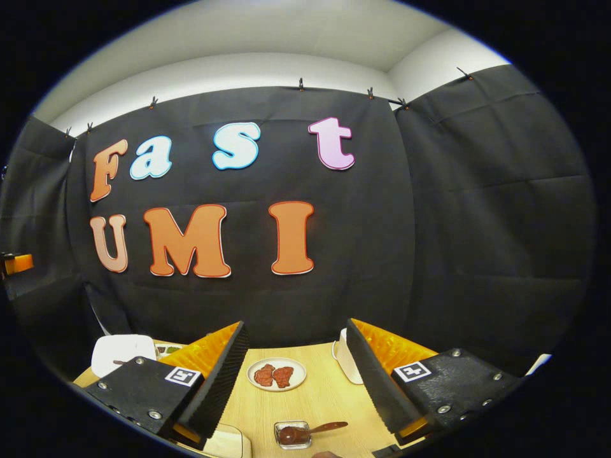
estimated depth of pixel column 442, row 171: 67.9 cm
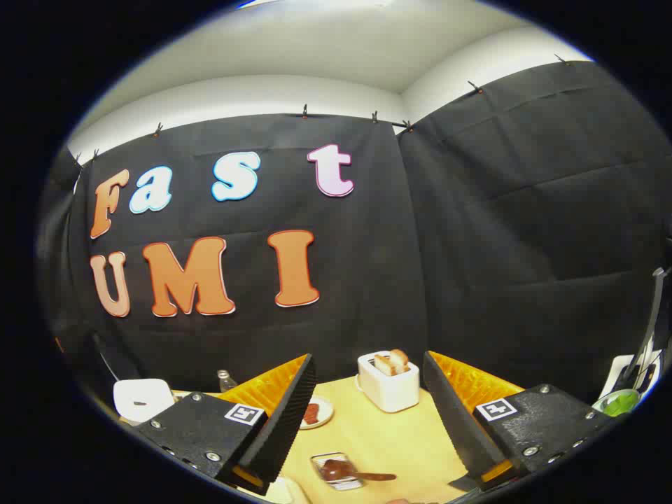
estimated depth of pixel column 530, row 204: 50.2 cm
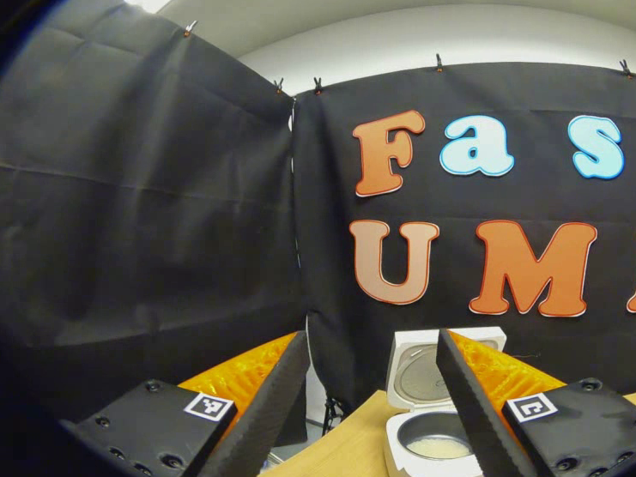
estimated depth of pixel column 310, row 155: 112.0 cm
